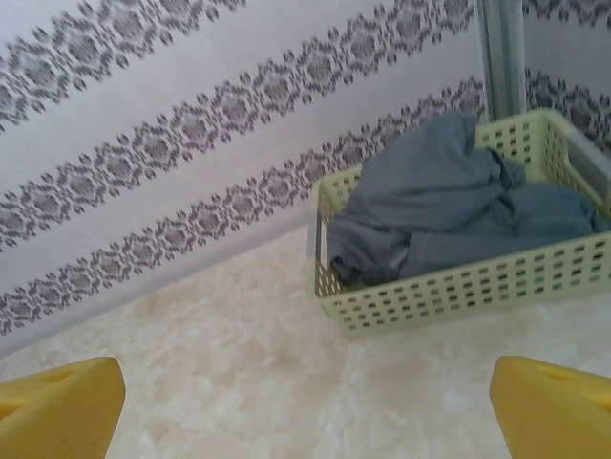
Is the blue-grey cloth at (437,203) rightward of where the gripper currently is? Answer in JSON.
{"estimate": true}

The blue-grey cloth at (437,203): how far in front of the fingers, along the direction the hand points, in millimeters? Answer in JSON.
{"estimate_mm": 302}

